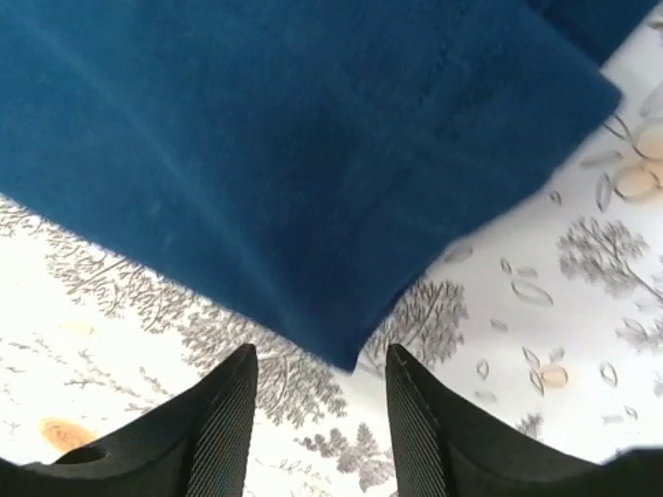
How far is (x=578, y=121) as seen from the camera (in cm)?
8.1

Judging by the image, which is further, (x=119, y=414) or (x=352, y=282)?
(x=119, y=414)

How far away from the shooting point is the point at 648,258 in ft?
0.40

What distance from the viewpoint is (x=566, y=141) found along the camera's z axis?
8.4 cm

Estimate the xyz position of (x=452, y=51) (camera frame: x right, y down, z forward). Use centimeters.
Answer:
(1.8, -2.9, 8.1)

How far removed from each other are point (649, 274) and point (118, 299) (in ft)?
0.50

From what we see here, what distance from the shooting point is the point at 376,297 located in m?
0.14

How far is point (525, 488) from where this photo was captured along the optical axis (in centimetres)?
4.4

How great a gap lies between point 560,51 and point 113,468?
0.08 metres

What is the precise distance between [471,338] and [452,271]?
0.95 inches

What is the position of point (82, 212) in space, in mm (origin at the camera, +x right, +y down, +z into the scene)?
(-63, -9, 137)

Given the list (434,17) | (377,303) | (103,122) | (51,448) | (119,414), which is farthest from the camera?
(51,448)

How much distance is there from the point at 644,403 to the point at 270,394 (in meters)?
0.12

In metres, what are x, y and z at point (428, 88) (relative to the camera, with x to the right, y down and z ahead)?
(0.015, -0.025, 0.086)

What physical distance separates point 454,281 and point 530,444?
0.206 feet

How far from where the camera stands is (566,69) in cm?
7.8

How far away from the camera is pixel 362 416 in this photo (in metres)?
0.18

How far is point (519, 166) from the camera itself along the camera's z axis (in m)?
0.09

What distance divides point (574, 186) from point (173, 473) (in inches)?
3.82

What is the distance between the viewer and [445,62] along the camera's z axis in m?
0.08

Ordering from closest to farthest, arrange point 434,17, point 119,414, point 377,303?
1. point 434,17
2. point 377,303
3. point 119,414

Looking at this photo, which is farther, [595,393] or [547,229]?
[595,393]
